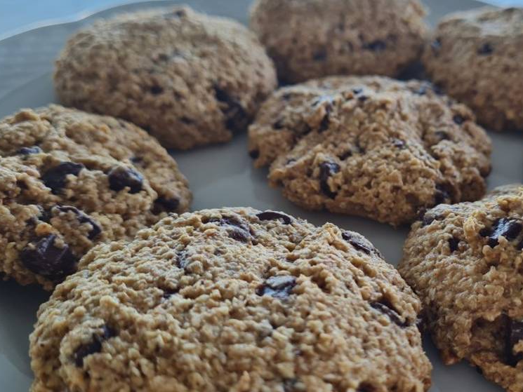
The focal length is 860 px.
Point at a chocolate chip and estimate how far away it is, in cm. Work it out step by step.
Pixel: (48, 257)
Edge pixels: (20, 252), (76, 262)
Span in the image = sqrt((76 - 20)^2 + (262 - 252)^2) = 57 px
Physical span: about 1.3 cm
Distance = focal length * physical span / span in the image = 860 * 1.3 / 57 = 19.6 cm
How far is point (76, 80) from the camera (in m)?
0.25
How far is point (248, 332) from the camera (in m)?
0.17
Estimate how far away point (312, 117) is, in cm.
24.1
